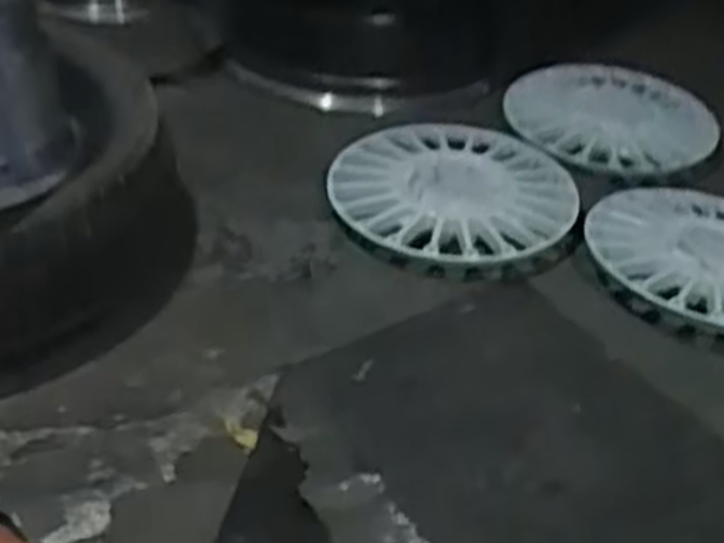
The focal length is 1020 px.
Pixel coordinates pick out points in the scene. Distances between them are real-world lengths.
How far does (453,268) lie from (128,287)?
0.371 meters

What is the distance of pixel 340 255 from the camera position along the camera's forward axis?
1209mm

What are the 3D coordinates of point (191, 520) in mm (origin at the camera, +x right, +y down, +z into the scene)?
(-149, 218, 893)

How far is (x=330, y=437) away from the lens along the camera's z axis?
977 millimetres

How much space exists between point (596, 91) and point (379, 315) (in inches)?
23.49

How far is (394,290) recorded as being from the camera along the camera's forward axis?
117.3 centimetres

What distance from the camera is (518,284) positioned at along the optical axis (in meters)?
1.165

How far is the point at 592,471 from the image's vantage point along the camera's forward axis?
95.7 centimetres

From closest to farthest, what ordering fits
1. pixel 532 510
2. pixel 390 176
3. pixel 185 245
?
pixel 532 510
pixel 185 245
pixel 390 176

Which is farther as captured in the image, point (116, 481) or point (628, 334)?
point (628, 334)

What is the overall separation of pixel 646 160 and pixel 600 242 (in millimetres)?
285

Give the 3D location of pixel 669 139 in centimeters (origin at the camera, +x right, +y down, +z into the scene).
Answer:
(42.6, -18.3, 140.4)

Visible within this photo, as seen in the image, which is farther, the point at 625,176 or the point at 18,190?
the point at 625,176

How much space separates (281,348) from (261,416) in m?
0.106

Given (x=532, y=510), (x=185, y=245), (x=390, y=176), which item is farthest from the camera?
(x=390, y=176)

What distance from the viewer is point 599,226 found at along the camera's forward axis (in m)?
1.196

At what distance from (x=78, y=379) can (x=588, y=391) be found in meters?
0.514

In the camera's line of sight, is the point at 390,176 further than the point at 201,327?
Yes

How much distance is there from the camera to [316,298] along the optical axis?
1.153 metres

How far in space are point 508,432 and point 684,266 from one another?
0.317 meters

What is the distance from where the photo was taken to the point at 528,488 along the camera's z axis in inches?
37.63

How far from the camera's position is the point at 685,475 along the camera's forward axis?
0.898 m

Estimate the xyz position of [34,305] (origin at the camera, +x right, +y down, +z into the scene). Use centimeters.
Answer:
(-31.7, 3.4, 101.8)
